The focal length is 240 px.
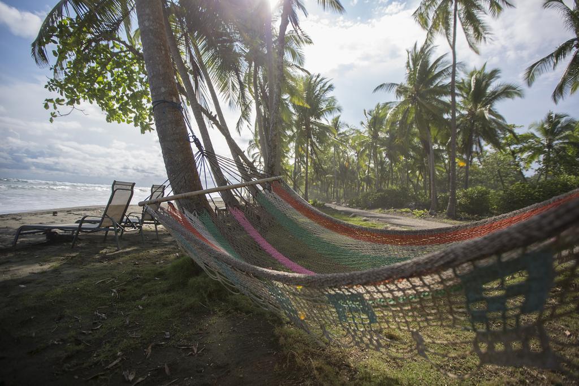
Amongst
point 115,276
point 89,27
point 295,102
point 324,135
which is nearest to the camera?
point 115,276

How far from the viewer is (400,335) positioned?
1.39 meters

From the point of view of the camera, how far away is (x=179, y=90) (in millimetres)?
5188

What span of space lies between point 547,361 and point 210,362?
1.31 metres

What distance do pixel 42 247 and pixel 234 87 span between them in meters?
5.67

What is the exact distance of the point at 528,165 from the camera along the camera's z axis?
47.1 feet

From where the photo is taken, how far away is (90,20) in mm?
4145

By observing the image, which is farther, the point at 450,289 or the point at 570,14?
the point at 570,14

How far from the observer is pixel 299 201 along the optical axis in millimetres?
2693

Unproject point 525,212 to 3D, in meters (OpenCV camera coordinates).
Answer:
(1.49, 0.12, 1.54)

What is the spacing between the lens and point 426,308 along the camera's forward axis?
2.58 ft

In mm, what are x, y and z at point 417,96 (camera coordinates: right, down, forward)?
(5926, -4448, 11273)

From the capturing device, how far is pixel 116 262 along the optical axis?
2643 millimetres

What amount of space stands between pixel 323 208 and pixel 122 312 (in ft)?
38.9

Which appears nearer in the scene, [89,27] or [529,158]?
[89,27]

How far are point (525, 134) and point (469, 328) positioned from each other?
1859 centimetres

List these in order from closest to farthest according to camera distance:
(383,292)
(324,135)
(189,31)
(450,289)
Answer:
(450,289), (383,292), (189,31), (324,135)

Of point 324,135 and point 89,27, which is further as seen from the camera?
point 324,135

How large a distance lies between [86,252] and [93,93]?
2.89 m

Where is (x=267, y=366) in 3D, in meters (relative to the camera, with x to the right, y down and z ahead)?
(-0.11, 0.87, 1.22)

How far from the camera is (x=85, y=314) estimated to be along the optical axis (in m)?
1.63

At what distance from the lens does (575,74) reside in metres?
8.40

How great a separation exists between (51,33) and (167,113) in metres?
3.35
